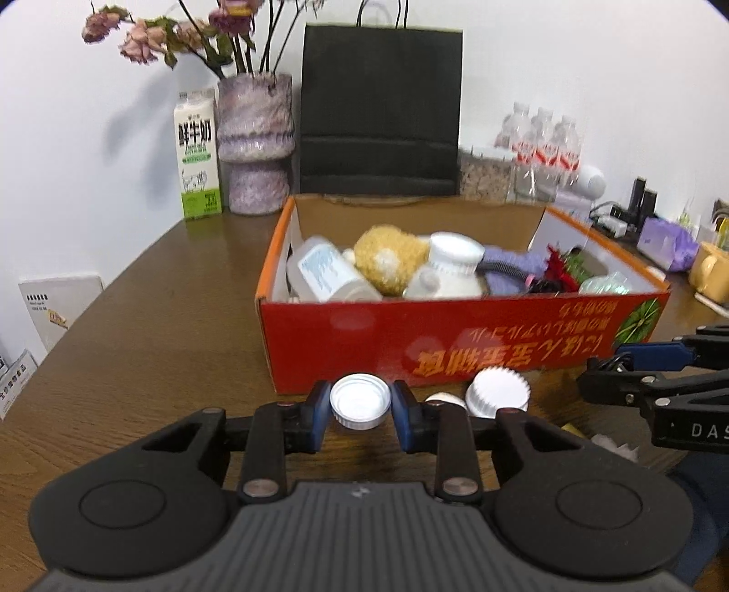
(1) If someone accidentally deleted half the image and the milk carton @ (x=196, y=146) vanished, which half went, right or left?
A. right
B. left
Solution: B
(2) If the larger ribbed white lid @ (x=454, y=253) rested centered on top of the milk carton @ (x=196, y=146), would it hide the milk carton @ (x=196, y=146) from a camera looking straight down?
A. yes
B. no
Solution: B
